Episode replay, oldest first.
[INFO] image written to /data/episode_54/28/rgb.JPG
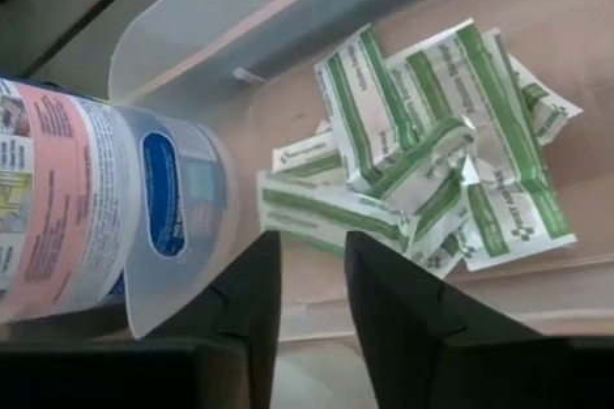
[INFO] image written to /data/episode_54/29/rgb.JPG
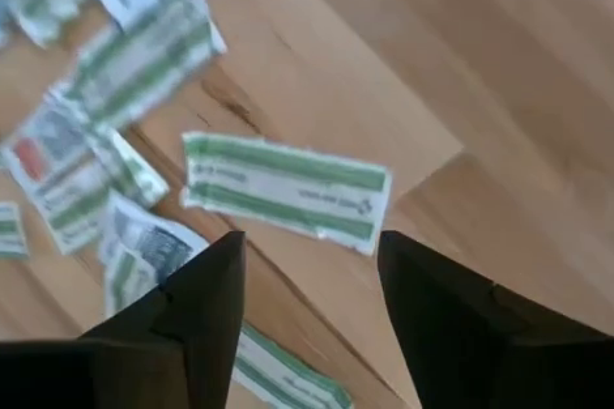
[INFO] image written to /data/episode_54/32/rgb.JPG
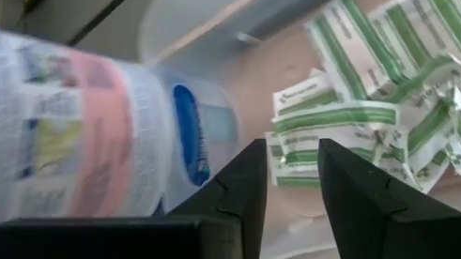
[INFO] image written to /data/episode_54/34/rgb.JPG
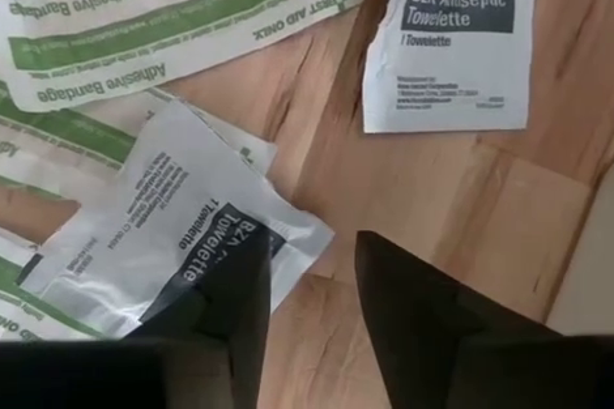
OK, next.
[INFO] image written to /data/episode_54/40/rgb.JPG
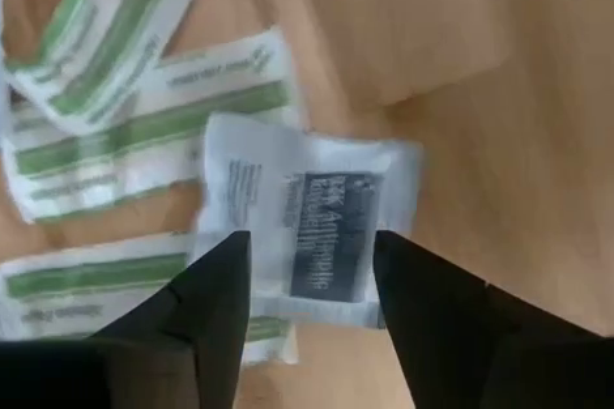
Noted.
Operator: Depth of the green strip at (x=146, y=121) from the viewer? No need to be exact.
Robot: 4 in
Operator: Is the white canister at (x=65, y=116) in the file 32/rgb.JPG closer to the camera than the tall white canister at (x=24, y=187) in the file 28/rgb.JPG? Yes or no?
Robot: yes
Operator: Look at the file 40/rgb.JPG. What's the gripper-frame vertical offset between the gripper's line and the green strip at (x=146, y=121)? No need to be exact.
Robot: up by 1 in
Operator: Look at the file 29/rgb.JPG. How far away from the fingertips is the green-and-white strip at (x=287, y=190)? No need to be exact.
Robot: 2 in
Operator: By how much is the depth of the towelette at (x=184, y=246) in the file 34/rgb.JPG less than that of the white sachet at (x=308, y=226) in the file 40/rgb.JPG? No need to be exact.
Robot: 1 in
